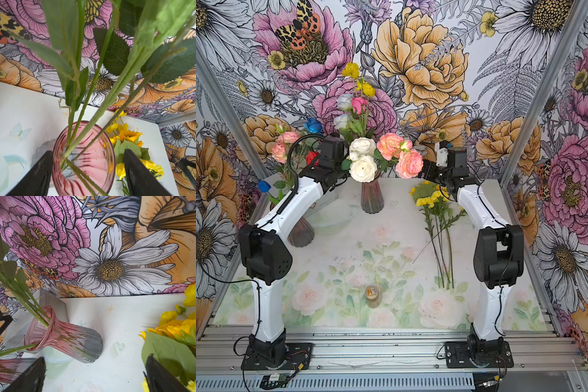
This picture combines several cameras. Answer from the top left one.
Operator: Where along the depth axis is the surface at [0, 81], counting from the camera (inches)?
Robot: 12.4 inches
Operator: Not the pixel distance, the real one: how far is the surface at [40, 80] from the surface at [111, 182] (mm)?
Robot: 302 millimetres
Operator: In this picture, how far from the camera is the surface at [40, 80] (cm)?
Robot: 32.4 centimetres
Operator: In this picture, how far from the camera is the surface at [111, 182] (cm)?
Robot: 15.6 centimetres
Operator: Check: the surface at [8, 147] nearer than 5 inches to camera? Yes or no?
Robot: no
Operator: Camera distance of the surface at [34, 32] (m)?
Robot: 0.201 metres
